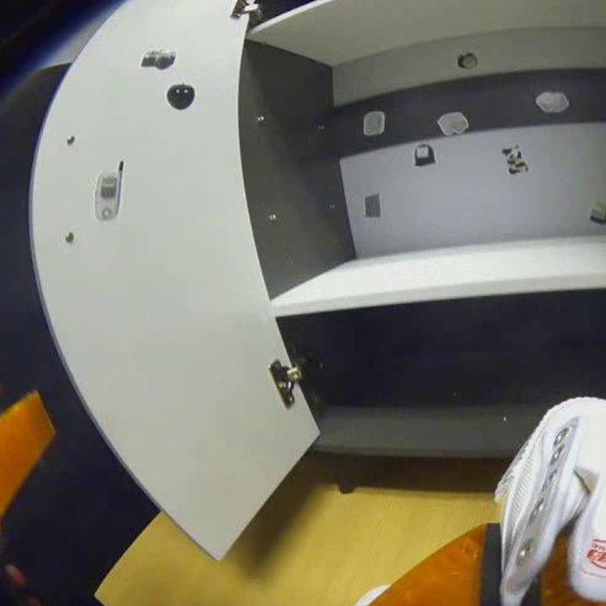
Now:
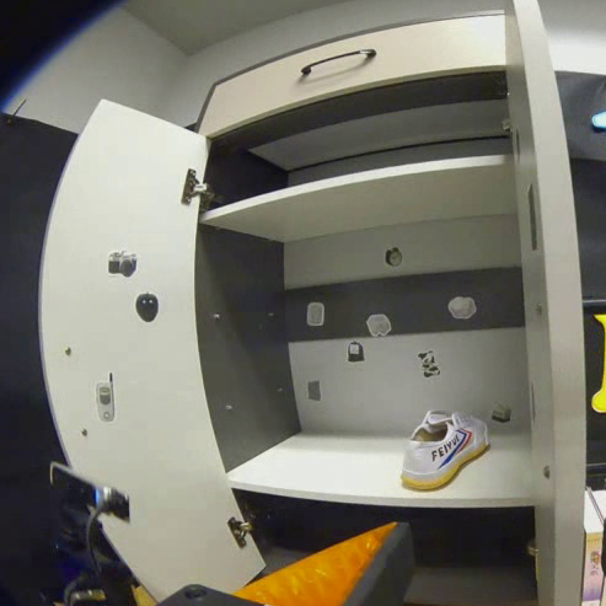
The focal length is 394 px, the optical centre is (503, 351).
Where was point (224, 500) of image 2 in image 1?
[265, 337]
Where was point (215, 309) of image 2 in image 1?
[260, 112]
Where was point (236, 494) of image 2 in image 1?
[281, 326]
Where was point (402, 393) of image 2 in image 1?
[482, 197]
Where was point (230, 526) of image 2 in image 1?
[273, 374]
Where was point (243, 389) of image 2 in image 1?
[291, 199]
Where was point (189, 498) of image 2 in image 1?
[216, 332]
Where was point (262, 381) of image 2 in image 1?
[312, 195]
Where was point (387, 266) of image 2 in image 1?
[460, 69]
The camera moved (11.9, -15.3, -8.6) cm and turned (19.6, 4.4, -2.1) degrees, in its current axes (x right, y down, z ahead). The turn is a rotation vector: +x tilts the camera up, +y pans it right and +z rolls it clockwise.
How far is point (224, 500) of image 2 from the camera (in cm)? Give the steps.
Same point in image 1: (265, 337)
Lens distortion: too large to triangulate
Depth by eye ≈ 44.4 cm
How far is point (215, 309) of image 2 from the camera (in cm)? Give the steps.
Same point in image 1: (260, 112)
Lens distortion: too large to triangulate
Depth by eye ≈ 48.8 cm
